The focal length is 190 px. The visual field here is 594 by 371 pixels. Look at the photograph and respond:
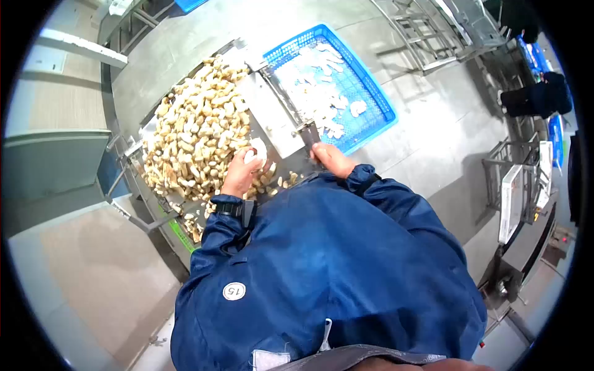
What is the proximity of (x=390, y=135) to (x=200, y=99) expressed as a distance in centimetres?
131.5

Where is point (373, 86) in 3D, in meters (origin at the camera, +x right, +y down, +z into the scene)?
(0.360, -0.409, 0.720)

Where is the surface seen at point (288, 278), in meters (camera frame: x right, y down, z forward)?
(-0.003, 0.116, 0.199)

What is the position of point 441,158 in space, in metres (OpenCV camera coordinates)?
(1.237, -0.169, 1.212)

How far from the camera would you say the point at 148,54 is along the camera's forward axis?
112.2 cm

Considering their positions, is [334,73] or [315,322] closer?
[315,322]

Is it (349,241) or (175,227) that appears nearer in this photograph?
(349,241)

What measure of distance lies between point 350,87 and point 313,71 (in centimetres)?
18.3

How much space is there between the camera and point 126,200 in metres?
1.130

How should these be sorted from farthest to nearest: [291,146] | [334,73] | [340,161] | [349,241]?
[334,73]
[291,146]
[340,161]
[349,241]

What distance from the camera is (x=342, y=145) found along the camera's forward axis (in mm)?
821

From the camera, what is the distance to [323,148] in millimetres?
464

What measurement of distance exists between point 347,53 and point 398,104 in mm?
800

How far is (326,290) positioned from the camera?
174mm

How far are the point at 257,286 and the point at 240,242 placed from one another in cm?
22.5

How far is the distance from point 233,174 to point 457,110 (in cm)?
196.4

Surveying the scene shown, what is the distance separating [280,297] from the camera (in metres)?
0.183

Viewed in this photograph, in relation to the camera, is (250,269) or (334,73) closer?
(250,269)

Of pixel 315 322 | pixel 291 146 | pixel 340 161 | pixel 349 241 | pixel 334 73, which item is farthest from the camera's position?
pixel 334 73

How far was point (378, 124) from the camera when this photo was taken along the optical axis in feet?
2.589

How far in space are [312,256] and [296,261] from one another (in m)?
0.020

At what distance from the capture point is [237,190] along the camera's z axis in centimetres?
46.3

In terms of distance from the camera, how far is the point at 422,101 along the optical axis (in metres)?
1.217
